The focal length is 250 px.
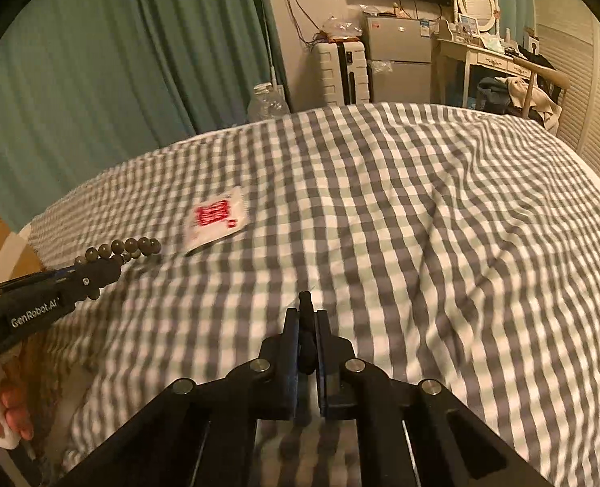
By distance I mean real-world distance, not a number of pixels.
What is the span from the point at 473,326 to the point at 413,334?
4.0 centimetres

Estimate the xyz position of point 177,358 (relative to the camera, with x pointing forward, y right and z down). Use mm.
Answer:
(140, -83, 76)

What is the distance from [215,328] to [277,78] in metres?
1.862

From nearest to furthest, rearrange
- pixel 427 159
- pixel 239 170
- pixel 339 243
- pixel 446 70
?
pixel 339 243 → pixel 427 159 → pixel 239 170 → pixel 446 70

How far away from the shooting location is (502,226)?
0.495ft

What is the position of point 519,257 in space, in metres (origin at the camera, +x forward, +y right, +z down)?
(0.130, 0.161, 0.009)

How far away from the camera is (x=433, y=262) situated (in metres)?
0.149

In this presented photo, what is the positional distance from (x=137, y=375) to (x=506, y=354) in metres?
0.250

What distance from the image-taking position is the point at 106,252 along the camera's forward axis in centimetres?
14.6

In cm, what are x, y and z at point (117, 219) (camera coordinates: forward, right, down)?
(25.9, -23.6, -3.3)

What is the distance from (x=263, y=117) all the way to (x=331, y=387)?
141.4cm

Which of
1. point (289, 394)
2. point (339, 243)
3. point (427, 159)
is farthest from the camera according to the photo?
point (427, 159)

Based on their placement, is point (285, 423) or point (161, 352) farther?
point (161, 352)

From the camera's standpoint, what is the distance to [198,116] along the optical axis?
171.2 cm

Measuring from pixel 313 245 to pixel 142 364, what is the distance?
0.157m

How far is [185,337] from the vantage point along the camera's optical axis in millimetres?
149

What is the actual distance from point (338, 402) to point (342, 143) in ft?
0.716

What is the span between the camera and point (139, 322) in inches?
6.45

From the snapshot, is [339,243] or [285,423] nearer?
[285,423]

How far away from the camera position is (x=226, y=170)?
0.256 meters

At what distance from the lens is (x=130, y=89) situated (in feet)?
3.584

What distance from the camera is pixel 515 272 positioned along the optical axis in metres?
0.126

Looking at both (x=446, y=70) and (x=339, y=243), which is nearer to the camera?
(x=339, y=243)
